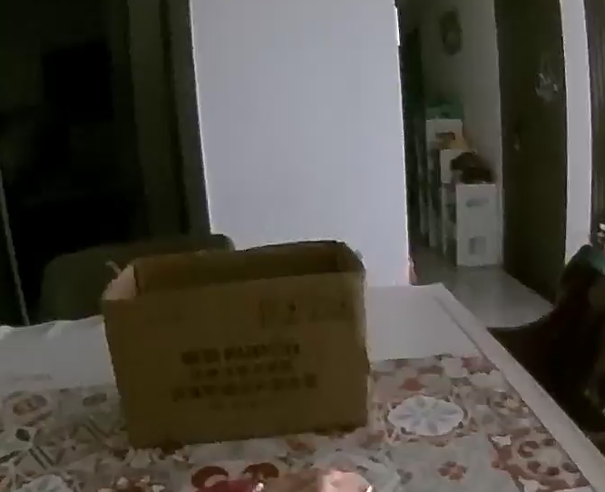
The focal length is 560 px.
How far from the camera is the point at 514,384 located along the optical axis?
21.90 inches

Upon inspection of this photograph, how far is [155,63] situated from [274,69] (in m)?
0.40

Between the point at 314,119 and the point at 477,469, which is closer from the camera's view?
the point at 477,469

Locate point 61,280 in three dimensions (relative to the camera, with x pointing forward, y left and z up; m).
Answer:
(0.949, 0.436, -0.046)

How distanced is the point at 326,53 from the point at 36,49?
958 mm

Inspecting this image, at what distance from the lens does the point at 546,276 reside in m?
3.06

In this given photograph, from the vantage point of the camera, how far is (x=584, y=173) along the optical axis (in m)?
2.51

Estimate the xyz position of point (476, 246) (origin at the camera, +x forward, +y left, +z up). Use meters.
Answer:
(3.733, -1.190, 0.025)

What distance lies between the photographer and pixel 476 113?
3.93m

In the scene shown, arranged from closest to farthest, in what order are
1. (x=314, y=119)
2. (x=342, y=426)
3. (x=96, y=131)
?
(x=342, y=426) < (x=314, y=119) < (x=96, y=131)

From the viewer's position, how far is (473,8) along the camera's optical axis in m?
3.76

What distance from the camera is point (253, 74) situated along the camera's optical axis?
1582 millimetres

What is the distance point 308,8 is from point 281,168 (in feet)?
1.61

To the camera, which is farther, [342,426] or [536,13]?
[536,13]

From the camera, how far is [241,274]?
598 millimetres

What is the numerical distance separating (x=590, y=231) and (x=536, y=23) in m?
1.30

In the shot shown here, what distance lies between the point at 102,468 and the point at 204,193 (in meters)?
1.24

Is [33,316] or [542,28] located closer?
[33,316]

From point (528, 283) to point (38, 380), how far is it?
318.1 cm

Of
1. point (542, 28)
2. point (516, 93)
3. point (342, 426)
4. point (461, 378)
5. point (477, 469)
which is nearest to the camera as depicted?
point (477, 469)

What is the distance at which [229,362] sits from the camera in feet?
1.54

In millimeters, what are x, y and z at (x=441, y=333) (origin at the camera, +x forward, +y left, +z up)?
(718, -184, -112)

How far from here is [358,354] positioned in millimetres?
478
